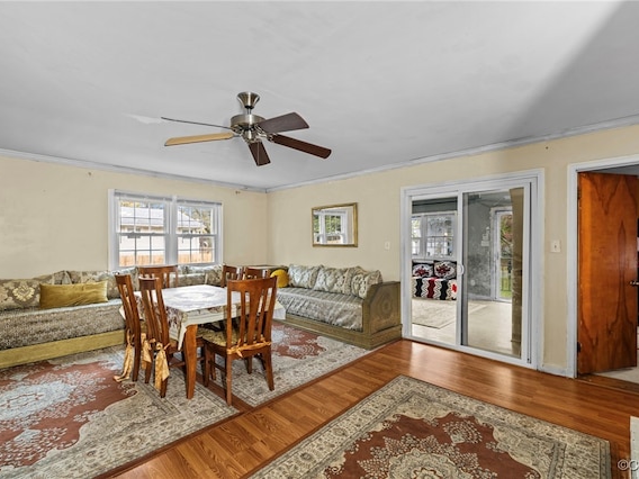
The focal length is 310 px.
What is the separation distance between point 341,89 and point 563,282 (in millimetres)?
2885

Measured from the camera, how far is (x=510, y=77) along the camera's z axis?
2.06 meters

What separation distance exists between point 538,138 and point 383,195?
1.98 m

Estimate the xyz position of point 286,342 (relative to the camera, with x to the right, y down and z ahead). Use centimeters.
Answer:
(-43, 136, 410)

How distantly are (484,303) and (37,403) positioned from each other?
455 cm

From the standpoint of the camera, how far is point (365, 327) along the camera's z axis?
3.89 m

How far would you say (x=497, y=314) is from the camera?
141 inches

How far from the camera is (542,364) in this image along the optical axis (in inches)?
125

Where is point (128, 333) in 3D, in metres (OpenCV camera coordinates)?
(-1.84, 0.91, 3.06)

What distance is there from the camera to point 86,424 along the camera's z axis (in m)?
2.30

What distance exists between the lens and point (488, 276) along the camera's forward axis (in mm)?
3717

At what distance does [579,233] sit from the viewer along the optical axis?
3.00 m

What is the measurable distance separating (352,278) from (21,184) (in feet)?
14.6

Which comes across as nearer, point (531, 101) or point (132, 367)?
point (531, 101)

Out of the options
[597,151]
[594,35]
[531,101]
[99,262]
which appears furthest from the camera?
[99,262]

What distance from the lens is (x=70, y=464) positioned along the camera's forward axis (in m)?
1.89

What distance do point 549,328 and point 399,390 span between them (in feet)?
5.76

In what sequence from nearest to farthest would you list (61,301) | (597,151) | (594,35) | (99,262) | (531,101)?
1. (594,35)
2. (531,101)
3. (597,151)
4. (61,301)
5. (99,262)

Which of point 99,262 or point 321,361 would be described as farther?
point 99,262

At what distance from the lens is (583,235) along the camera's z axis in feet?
9.85

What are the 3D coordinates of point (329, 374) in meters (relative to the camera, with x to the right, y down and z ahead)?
(0.10, 1.38, 3.15)

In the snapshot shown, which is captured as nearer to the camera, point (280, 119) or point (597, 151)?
point (280, 119)

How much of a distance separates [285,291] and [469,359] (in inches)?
113
